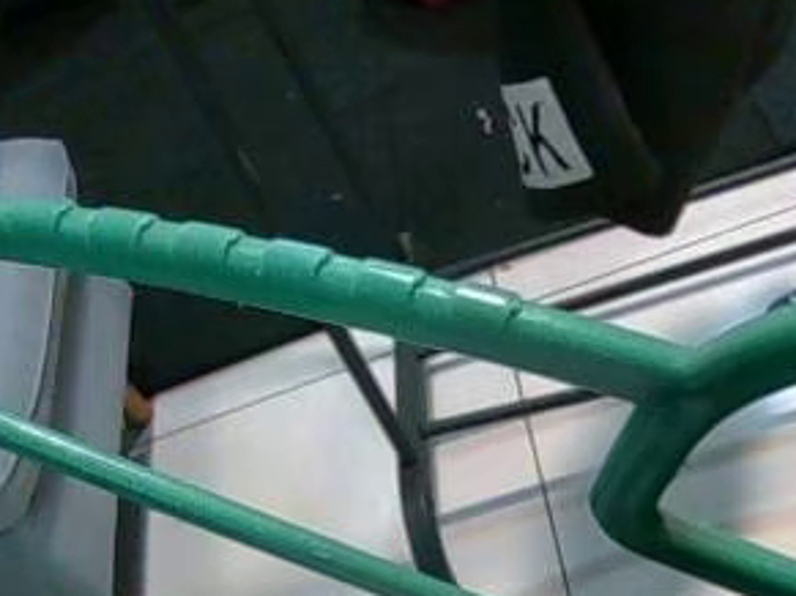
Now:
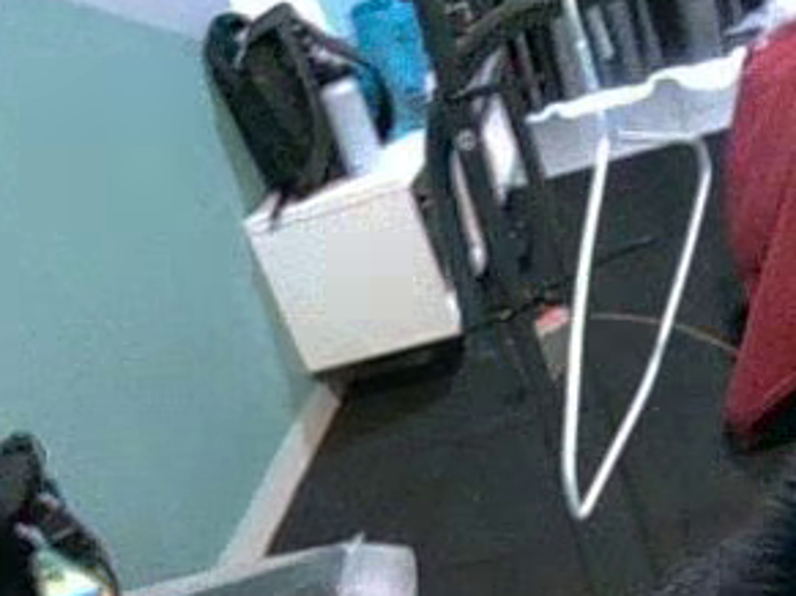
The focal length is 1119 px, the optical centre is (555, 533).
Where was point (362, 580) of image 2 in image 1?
[2, 173]
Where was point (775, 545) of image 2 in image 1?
on the gripper
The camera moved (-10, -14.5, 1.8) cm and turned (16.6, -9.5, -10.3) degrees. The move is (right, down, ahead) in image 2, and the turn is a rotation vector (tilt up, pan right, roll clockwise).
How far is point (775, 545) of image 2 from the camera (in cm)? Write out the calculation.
Match in image 1: it moves with the camera, so can't triangulate
Depth by eye ≈ 7.9 cm
